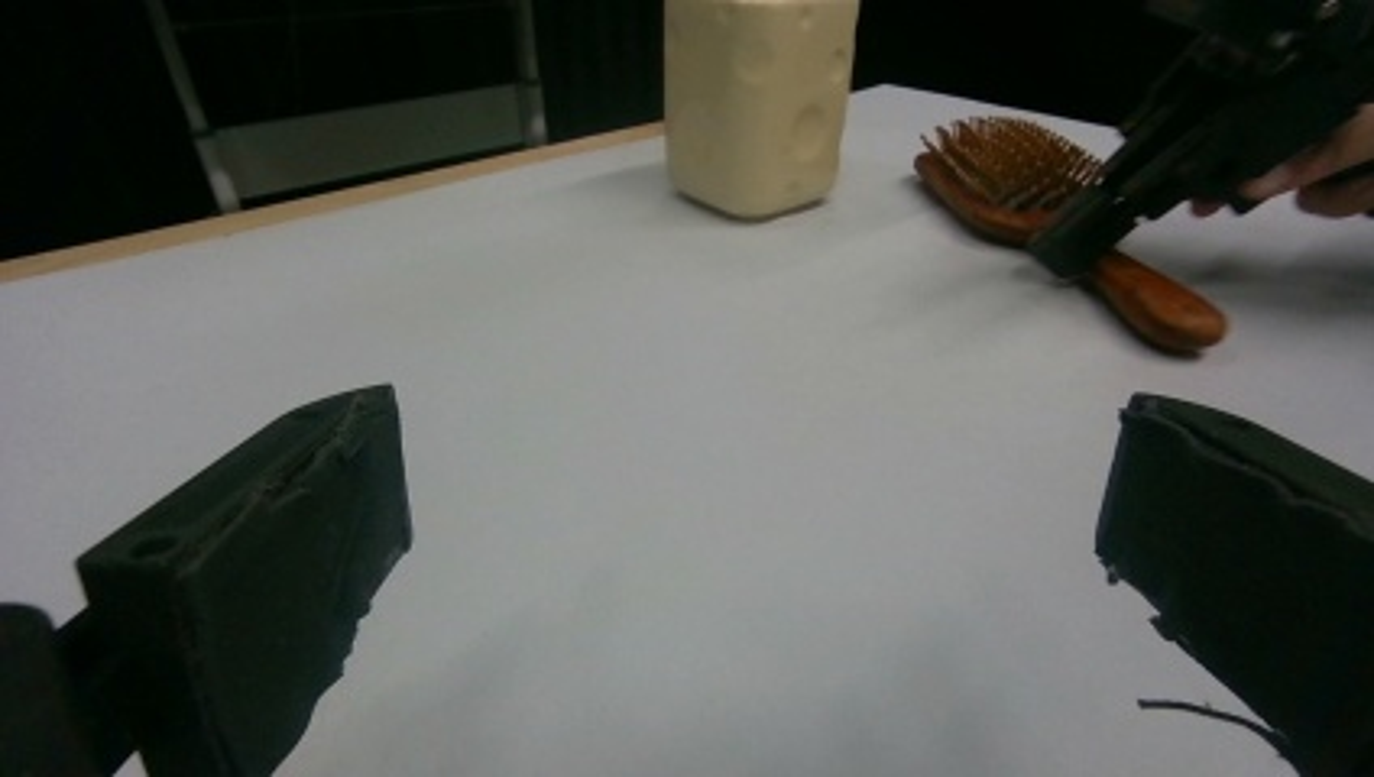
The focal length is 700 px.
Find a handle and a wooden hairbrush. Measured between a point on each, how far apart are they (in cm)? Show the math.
Handle: at (1161, 309), depth ≈ 27.9 cm
Wooden hairbrush: at (1002, 169), depth ≈ 38.5 cm
Offset across the image ≈ 9.0 cm
Depth offset = 38.5 - 27.9 = 10.6 cm
Distance = sqrt(offset across the image^2 + depth offset^2) = sqrt(9.0^2 + 10.6^2) = 13.9 cm
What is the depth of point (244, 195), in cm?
152.3
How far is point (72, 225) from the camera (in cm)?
135.9
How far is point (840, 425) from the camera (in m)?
0.238
